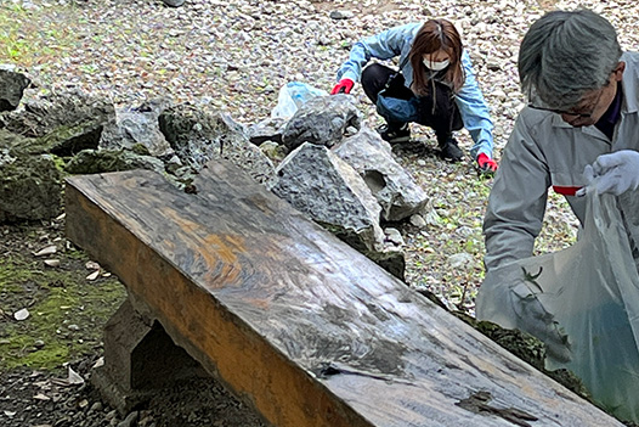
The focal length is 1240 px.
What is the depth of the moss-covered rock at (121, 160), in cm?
440.6
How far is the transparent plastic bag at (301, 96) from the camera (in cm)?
843.0
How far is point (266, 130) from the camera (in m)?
7.621
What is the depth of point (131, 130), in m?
5.797
